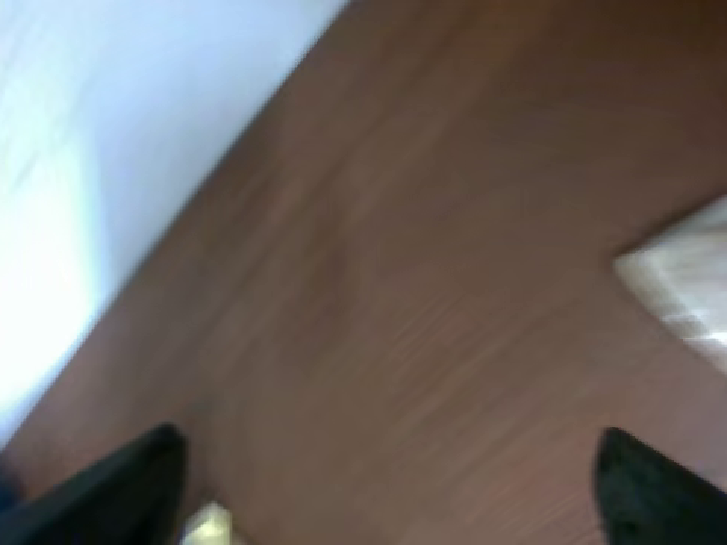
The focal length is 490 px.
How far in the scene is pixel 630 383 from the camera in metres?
0.282

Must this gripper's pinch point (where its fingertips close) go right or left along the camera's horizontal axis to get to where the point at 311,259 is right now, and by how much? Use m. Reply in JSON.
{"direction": "left", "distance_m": 0.046}

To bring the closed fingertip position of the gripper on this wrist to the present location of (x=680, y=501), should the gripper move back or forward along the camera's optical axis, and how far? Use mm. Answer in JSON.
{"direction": "back", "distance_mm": 31}

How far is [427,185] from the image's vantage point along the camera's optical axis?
0.357 m

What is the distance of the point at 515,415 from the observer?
311 millimetres

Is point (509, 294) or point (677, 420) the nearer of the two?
point (677, 420)

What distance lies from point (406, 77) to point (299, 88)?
0.100 metres

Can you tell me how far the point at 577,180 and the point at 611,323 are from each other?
0.092 meters

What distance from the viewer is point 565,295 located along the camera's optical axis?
0.305m

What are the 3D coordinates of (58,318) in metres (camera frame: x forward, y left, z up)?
(0.488, 0.295, -0.045)

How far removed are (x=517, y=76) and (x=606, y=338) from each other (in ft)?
0.611

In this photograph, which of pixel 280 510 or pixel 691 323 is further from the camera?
pixel 280 510

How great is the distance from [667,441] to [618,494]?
239mm

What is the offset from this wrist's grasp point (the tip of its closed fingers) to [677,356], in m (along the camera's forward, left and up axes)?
(0.178, -0.177, -0.014)

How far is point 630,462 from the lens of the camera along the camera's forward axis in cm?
7.6

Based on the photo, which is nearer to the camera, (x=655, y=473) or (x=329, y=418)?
(x=655, y=473)

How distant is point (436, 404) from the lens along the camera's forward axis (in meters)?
0.336

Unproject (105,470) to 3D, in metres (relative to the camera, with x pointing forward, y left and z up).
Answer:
(0.074, 0.038, -0.029)

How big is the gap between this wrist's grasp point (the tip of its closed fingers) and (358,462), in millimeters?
284

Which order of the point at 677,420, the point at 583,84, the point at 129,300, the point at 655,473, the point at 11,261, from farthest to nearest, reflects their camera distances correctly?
1. the point at 129,300
2. the point at 11,261
3. the point at 583,84
4. the point at 677,420
5. the point at 655,473

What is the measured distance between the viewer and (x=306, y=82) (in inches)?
16.51

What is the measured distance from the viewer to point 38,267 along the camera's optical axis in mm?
432

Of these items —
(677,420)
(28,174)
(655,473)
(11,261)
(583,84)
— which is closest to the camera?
(655,473)

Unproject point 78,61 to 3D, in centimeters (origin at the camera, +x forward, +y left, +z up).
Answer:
(33.6, 19.1, 14.2)

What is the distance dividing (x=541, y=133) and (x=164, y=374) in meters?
0.378

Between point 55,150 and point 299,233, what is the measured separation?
187 mm

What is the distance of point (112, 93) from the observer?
366 millimetres
